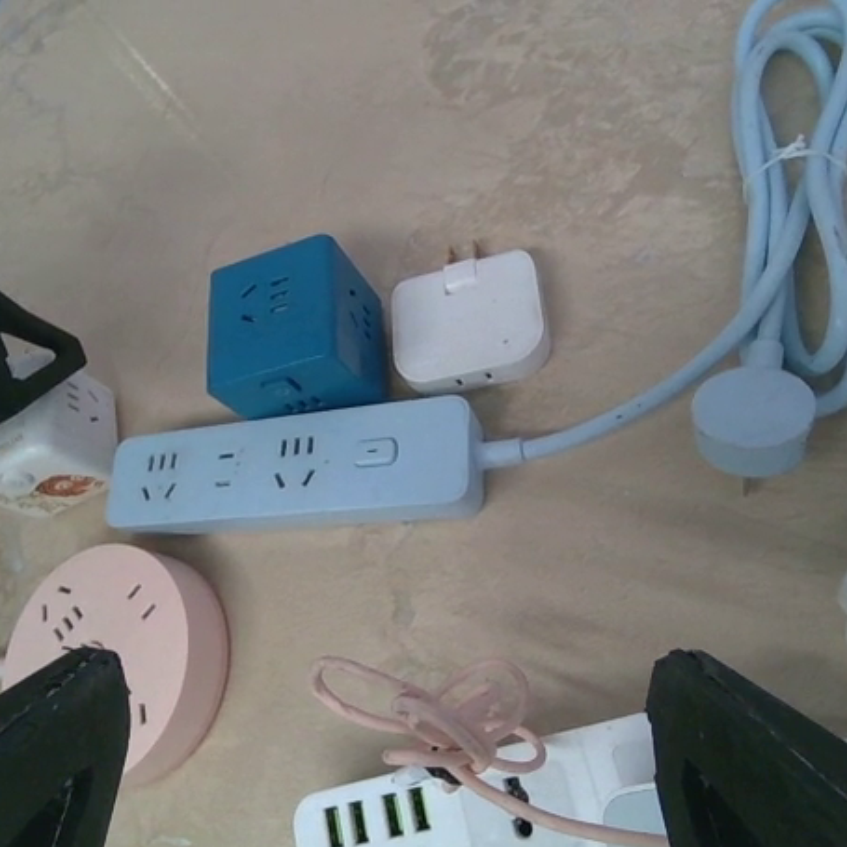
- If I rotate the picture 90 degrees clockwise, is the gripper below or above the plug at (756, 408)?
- above
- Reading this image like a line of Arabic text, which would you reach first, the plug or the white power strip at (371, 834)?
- the plug
